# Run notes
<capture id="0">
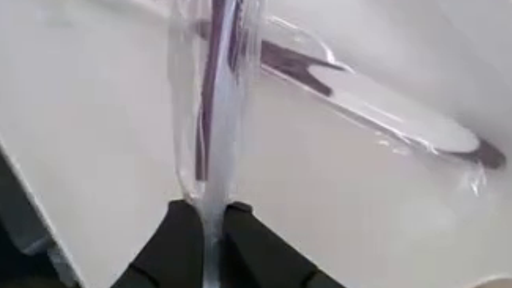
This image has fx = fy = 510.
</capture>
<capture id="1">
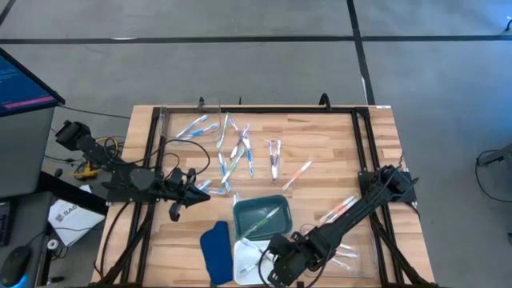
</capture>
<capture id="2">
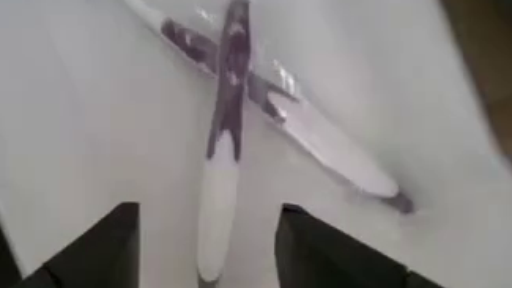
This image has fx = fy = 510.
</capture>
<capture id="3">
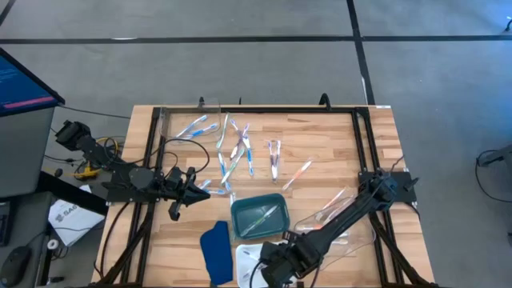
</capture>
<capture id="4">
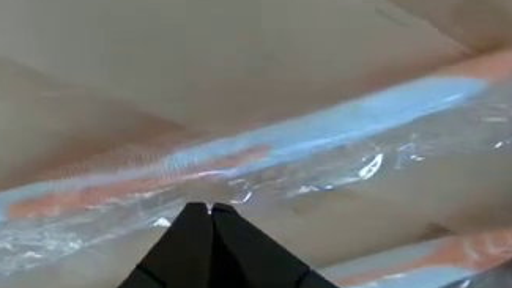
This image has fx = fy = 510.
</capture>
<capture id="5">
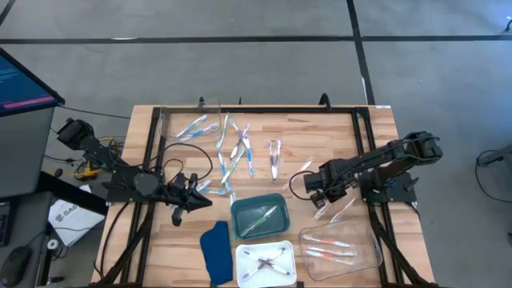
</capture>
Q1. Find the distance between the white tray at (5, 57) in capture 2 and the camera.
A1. About 19.6 cm.

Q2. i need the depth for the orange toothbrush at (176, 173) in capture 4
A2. About 11.9 cm.

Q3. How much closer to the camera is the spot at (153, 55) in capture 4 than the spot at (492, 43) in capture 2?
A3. 10.5 cm.

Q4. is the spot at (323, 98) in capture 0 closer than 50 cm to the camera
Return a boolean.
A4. True

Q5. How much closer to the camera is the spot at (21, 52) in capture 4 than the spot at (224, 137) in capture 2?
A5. 10.5 cm.

